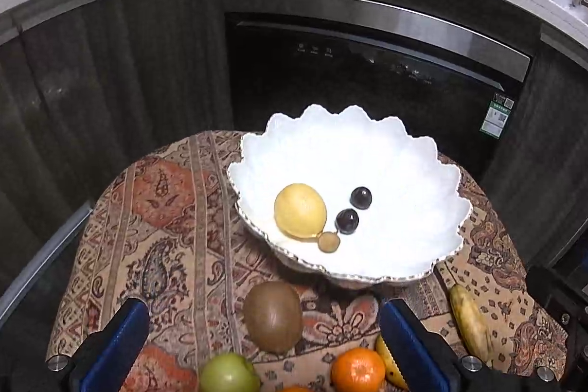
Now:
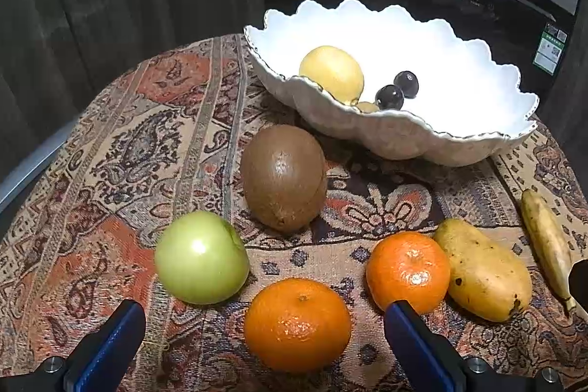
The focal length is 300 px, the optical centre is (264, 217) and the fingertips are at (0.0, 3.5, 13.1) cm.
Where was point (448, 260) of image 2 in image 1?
[383, 362]
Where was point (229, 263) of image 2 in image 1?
[247, 383]
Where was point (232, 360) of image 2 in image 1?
out of view
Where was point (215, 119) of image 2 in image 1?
[209, 249]
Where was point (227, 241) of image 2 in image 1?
[244, 370]
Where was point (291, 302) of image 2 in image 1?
out of view
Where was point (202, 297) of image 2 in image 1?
out of view
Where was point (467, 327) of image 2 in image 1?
out of view
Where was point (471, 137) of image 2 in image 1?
[404, 279]
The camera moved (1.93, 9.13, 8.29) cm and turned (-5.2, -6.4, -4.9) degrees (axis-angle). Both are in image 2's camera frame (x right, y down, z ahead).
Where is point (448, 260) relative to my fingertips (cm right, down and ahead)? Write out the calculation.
In image 1: (383, 362)
Lens distortion: too large to triangulate
Depth ≈ 13.6 cm
Right of the camera ≈ 9.7 cm
Down from the camera ≈ 2.3 cm
From the fingertips = (right, down, depth) − fingertips = (9.7, 2.3, 13.6) − (0.0, 3.5, 13.1) = (9.7, -1.2, 0.5) cm
Between the fingers? no
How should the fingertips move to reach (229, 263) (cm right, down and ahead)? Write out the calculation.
In image 1: (247, 383)
Lens distortion: too large to triangulate
Depth ≈ 14.0 cm
Right of the camera = (x − centre x) × depth / focal length = (229 − 264) × 14.0 / 300 = -1.6 cm
Down from the camera = (y − centre y) × depth / focal length = (263 − 217) × 14.0 / 300 = 2.1 cm
From the fingertips = (right, down, depth) − fingertips = (-1.6, 2.1, 14.0) − (0.0, 3.5, 13.1) = (-1.6, -1.4, 0.9) cm
Between the fingers? maybe
